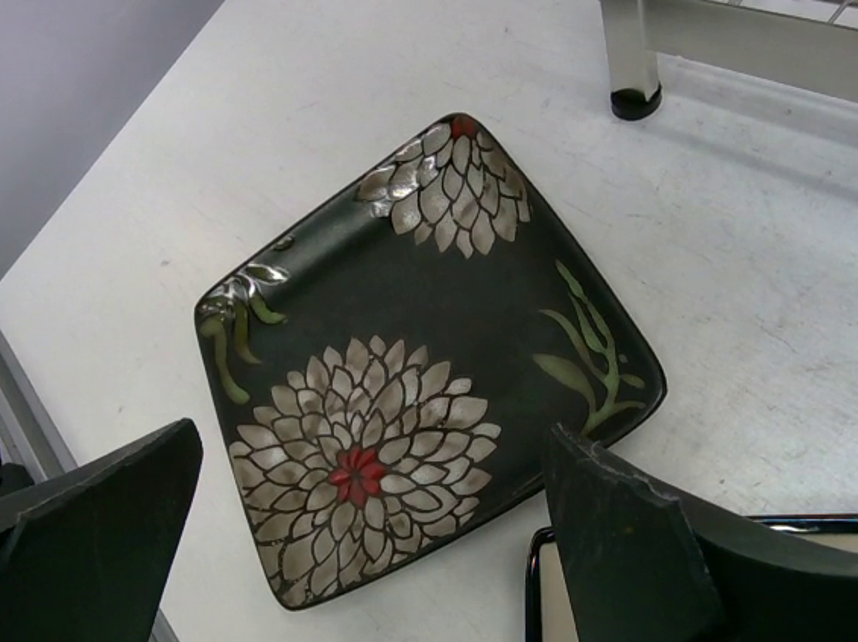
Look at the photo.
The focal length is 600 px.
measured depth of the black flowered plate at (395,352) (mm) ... 300
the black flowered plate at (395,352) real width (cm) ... 19.4
